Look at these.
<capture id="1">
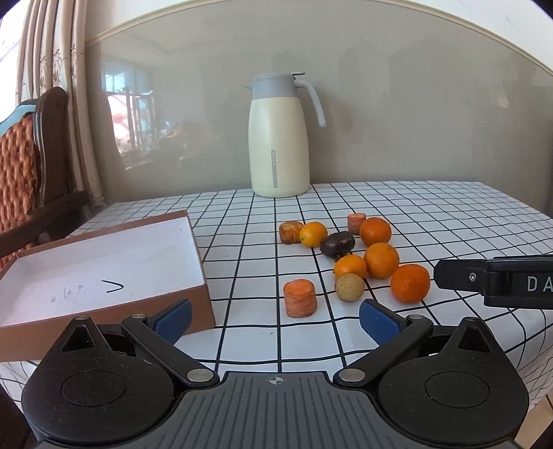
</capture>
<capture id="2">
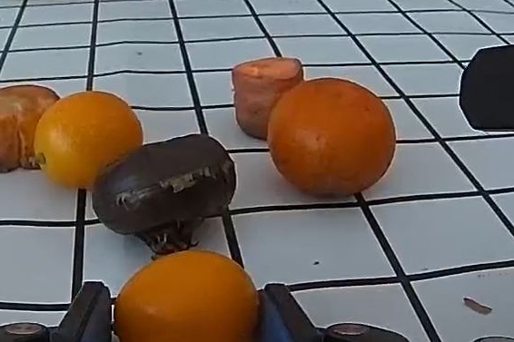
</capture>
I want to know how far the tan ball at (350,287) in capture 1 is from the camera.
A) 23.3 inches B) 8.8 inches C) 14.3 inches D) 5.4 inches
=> B
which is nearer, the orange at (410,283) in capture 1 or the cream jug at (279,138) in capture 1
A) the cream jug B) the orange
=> B
